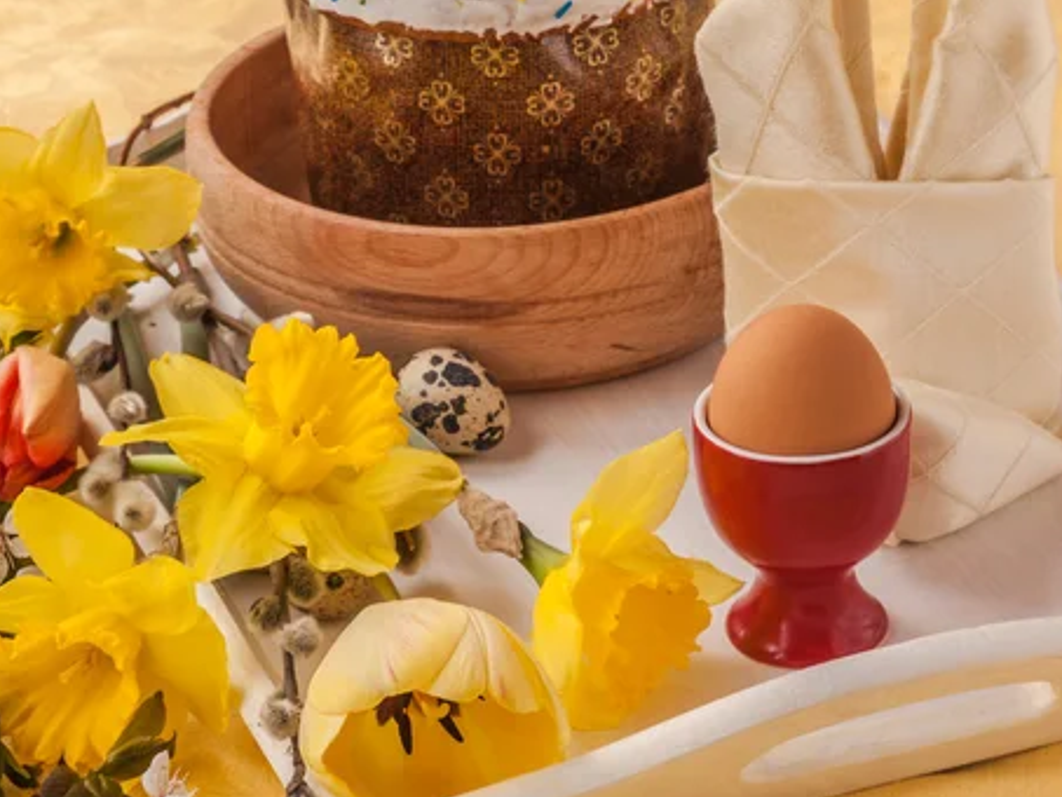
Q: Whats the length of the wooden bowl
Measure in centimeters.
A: 15.3 cm
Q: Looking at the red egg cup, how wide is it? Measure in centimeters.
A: 5.1 cm
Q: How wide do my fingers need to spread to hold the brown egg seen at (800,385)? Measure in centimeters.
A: 4.2 cm
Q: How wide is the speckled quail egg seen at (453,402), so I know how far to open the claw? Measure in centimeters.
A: 2.4 cm
